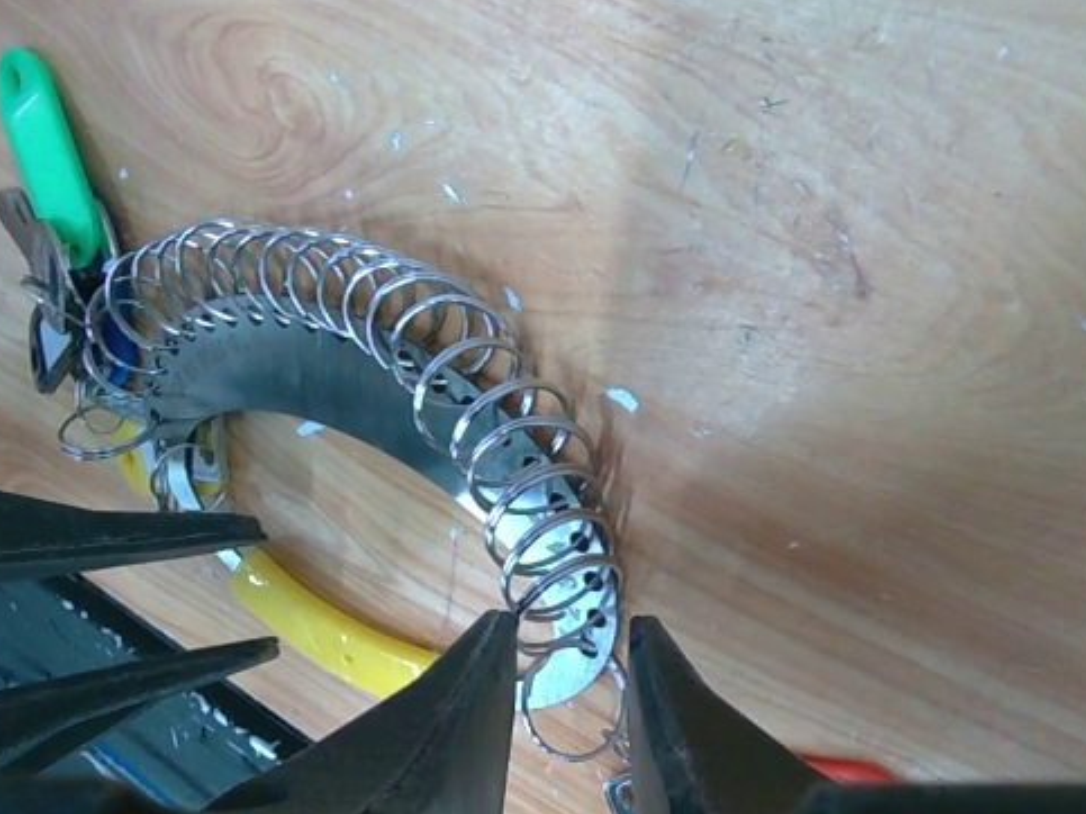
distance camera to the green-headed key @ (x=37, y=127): 0.19 m
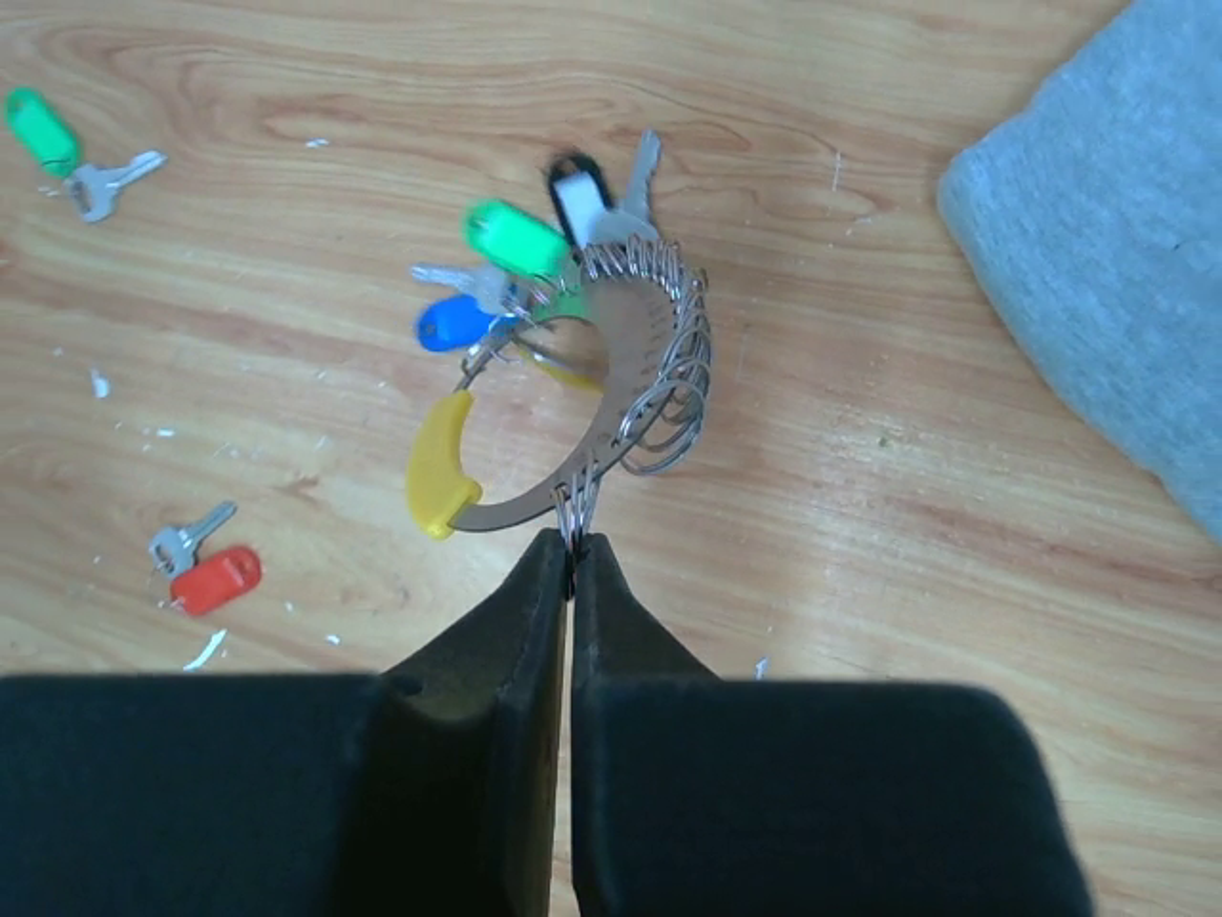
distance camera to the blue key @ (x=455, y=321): 0.30 m
